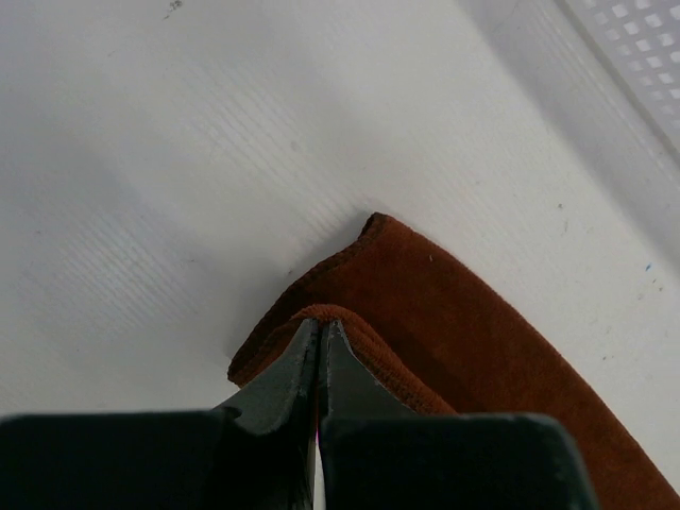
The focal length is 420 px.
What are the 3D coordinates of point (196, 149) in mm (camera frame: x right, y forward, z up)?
(-69, 189, 50)

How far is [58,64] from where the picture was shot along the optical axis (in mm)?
173

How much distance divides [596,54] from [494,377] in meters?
0.191

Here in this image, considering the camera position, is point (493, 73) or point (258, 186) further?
point (493, 73)

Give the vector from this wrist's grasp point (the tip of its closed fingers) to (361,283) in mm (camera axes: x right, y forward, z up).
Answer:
(16, 59, 12)

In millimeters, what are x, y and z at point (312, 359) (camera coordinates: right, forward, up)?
(-9, 106, -26)

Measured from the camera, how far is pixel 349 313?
0.190 m

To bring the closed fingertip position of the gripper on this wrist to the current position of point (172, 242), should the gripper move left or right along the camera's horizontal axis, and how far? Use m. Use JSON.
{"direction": "left", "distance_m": 0.072}

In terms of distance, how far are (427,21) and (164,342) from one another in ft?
0.672

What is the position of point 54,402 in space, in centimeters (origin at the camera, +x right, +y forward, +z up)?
(-13.2, 18.5, -6.5)

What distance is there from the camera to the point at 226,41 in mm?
188

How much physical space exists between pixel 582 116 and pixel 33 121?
27.6 cm

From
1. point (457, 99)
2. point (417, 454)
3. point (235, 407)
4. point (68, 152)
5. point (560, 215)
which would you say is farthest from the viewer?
point (560, 215)

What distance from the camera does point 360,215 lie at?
0.210m

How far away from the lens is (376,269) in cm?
20.8

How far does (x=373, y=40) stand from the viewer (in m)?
0.204

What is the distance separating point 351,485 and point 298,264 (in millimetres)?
177

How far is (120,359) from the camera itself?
190 mm

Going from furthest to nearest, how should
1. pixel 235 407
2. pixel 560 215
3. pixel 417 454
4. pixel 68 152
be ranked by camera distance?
pixel 560 215 > pixel 68 152 > pixel 235 407 > pixel 417 454

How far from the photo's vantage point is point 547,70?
227 millimetres

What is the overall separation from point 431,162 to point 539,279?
3.72 inches

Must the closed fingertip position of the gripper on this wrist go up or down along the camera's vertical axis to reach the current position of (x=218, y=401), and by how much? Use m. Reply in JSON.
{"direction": "down", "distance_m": 0.045}

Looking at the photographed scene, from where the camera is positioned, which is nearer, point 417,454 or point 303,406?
point 417,454

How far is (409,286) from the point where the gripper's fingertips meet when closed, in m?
0.078

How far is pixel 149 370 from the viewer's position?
19.3cm

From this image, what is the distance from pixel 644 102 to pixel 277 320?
235mm

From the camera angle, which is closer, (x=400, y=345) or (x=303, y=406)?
(x=303, y=406)
